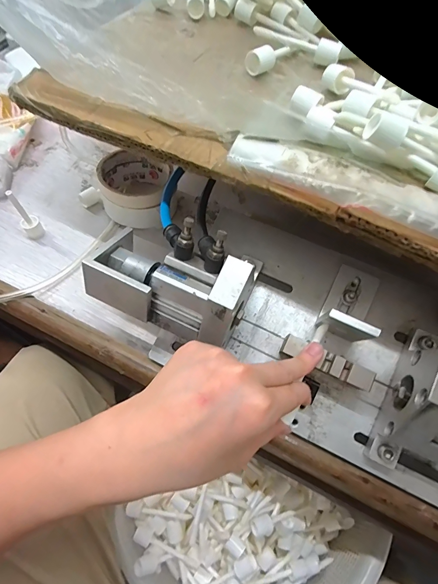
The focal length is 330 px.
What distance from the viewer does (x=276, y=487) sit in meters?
0.404

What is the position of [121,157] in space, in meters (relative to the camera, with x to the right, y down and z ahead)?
(-0.115, -0.159, 0.392)

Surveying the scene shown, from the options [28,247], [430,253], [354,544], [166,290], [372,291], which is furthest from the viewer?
[354,544]

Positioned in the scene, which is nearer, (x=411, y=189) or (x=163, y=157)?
(x=411, y=189)

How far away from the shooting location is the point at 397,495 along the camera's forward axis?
0.860ft

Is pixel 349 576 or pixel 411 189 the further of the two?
pixel 349 576

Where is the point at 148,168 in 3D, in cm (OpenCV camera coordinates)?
(-8.7, -15.3, 41.2)

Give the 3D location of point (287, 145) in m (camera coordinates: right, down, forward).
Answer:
(0.047, -0.101, 0.227)

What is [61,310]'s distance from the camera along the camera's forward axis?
336 mm

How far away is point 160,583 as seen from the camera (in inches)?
15.16

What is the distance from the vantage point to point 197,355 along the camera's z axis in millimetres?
198

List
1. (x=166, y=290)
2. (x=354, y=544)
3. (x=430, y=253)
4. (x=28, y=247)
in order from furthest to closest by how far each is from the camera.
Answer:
(x=354, y=544) → (x=28, y=247) → (x=166, y=290) → (x=430, y=253)

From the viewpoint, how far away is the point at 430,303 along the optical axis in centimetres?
29.0

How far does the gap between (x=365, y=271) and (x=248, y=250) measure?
0.345 feet

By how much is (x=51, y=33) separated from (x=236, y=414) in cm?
29.5

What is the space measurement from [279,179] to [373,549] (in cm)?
44.9

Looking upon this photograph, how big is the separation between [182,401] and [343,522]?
385 mm

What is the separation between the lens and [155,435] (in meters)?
0.178

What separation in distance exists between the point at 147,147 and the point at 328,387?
0.243 m

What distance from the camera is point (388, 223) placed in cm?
20.3

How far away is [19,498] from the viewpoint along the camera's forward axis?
0.612 ft

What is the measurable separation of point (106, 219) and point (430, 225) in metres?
0.334
